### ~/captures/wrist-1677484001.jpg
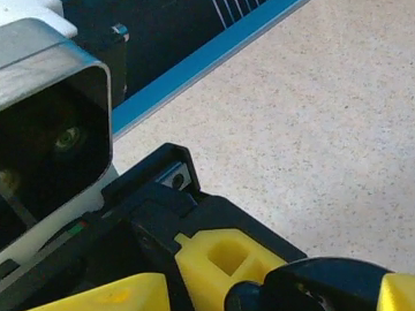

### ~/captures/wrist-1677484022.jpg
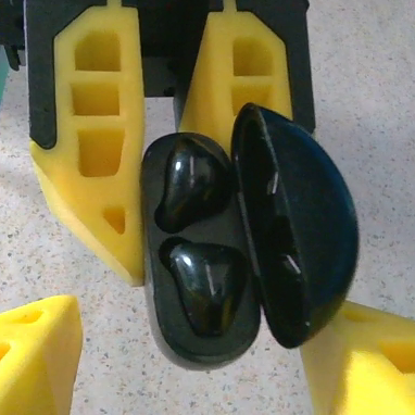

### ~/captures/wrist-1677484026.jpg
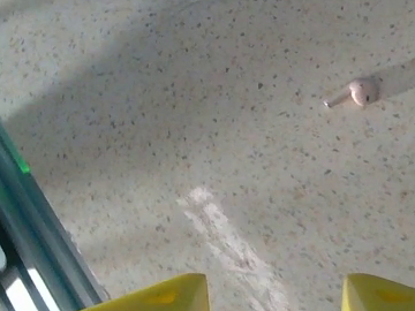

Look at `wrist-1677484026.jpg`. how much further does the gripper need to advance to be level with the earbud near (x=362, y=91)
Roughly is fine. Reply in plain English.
It's 7 inches.
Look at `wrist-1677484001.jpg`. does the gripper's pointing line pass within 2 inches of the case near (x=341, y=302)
yep
